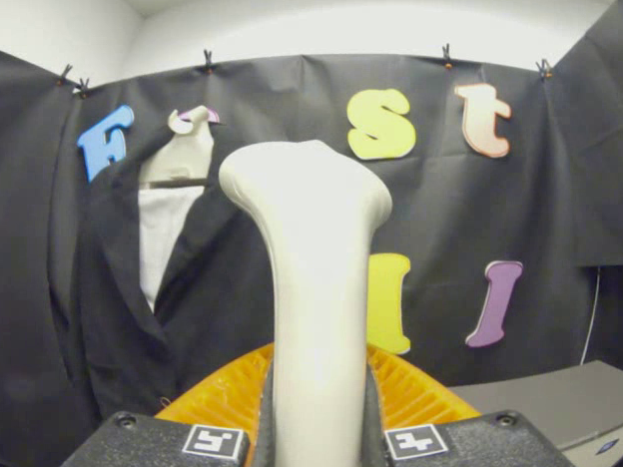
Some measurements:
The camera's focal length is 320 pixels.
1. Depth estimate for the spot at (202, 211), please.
40.6 centimetres.
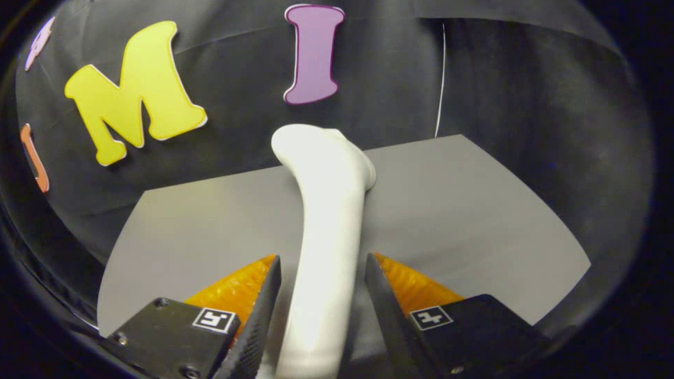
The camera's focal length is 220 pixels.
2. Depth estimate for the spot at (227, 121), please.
52.0 centimetres.
